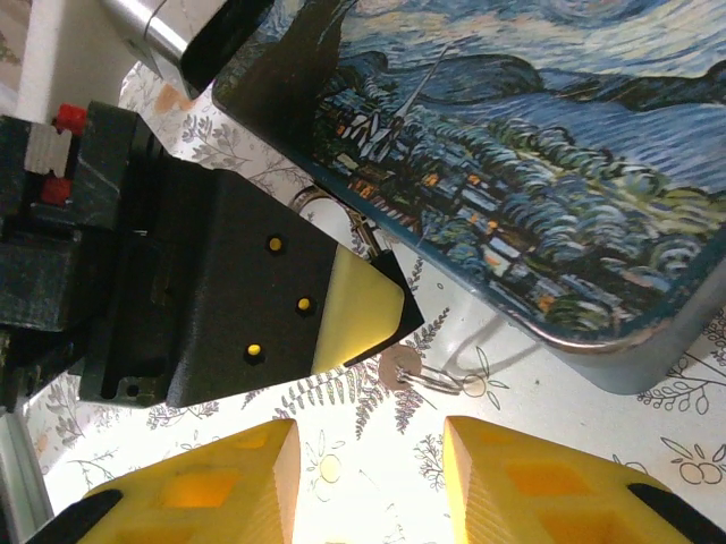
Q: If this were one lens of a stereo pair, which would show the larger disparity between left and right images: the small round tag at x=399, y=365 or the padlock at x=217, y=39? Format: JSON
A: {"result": "the padlock"}
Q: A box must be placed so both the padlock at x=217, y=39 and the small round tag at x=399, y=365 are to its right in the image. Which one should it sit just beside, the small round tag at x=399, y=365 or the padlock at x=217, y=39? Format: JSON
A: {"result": "the padlock"}
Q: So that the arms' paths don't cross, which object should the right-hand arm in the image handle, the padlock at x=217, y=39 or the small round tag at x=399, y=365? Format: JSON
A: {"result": "the small round tag"}
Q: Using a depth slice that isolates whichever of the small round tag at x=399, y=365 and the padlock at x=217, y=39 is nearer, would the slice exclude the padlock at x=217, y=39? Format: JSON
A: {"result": "no"}
